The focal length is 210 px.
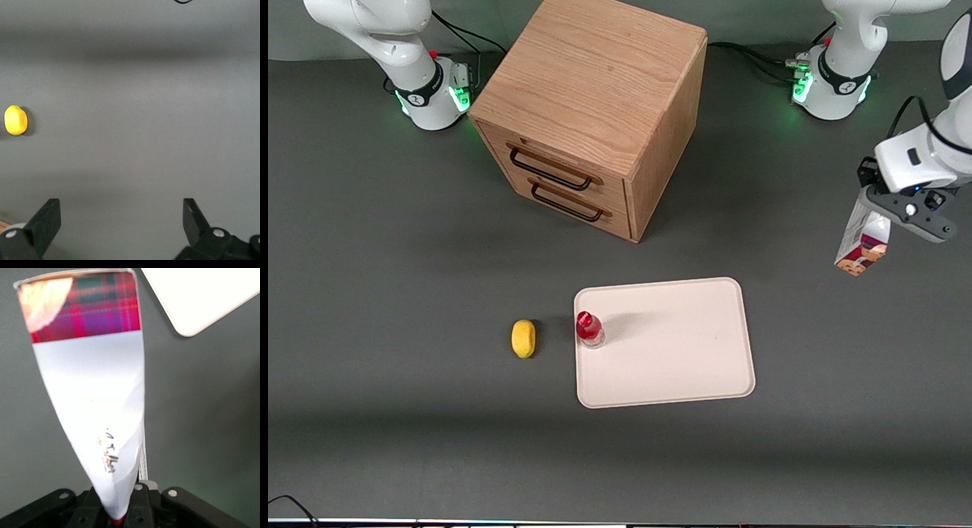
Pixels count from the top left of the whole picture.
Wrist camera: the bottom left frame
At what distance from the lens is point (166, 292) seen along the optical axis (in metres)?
0.426

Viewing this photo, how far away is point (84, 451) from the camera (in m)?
0.091

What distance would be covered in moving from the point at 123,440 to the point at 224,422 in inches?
19.14

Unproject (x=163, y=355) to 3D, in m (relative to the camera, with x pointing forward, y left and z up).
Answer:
(0.461, -0.075, 0.095)

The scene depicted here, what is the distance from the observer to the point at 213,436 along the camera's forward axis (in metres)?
0.523

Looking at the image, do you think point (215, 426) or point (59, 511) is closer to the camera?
point (59, 511)

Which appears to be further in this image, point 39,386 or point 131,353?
point 39,386

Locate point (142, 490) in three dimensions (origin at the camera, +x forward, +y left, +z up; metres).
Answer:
(0.112, -0.007, -0.050)

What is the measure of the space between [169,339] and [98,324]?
0.401 m

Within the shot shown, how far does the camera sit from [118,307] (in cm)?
7.6

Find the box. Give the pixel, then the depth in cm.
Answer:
(90,376), 8.3 cm

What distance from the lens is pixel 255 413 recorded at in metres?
0.512

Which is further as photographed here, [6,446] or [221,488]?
[221,488]

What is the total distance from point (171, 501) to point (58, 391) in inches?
2.90

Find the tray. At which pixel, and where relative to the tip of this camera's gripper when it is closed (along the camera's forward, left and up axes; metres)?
(206, 295), offset (0.268, -0.165, 0.268)

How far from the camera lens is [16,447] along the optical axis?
0.504 metres

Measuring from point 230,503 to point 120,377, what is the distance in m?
0.660

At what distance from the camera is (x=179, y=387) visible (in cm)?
48.3

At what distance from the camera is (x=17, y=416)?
48.3cm
